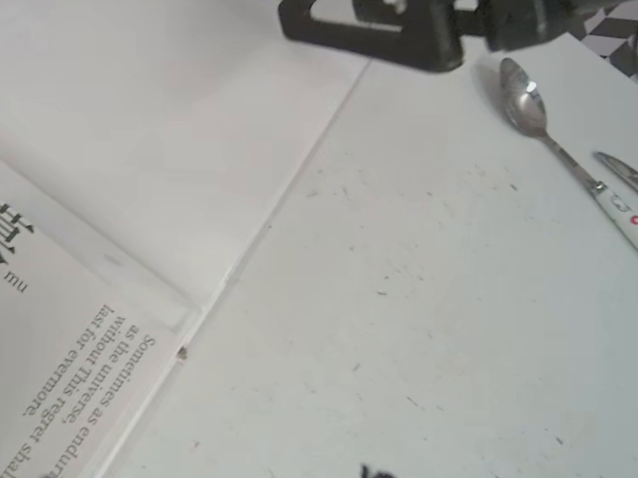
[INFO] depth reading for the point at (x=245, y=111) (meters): 0.33
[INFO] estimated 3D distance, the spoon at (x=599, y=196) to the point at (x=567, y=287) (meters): 0.07
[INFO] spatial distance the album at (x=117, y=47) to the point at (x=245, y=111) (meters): 0.08
